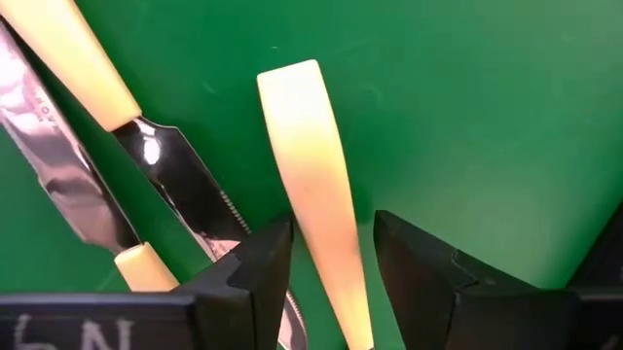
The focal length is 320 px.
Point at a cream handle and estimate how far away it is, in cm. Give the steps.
Location: (307, 166)
Edge pixels: (296, 215), (351, 201)
Size in pixels = √((351 − 296)² + (215 − 201)²) = 57 px
Physical size ≈ 1.8 cm
Distance from the camera = focal length × physical size / size in pixels = 320 × 1.8 / 57 = 10.1 cm
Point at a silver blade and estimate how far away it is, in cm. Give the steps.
Location: (58, 185)
Edge pixels: (27, 160), (71, 132)
Size in pixels = √((71 − 27)² + (160 − 132)²) = 52 px
Physical size ≈ 1.4 cm
Distance from the camera = focal length × physical size / size in pixels = 320 × 1.4 / 52 = 8.6 cm
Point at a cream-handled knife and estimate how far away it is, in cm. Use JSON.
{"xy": [88, 58], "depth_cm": 7.9}
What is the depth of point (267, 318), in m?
0.066
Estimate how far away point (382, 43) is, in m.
0.097
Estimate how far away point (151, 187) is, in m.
0.098
